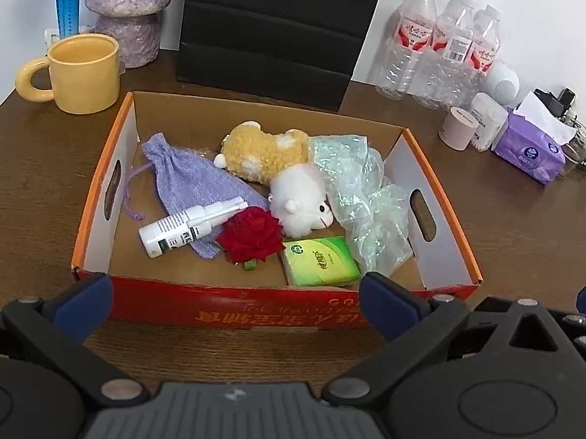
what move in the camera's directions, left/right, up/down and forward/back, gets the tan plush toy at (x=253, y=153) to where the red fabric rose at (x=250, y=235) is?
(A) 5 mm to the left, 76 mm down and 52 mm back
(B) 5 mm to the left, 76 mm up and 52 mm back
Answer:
A
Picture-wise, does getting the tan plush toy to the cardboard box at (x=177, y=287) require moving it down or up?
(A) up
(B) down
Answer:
B
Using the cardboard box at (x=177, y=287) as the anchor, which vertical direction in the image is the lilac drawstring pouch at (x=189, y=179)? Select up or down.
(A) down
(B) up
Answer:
B
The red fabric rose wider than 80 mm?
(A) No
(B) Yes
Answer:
A
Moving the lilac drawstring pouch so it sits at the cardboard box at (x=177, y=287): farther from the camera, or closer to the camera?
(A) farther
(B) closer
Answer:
B
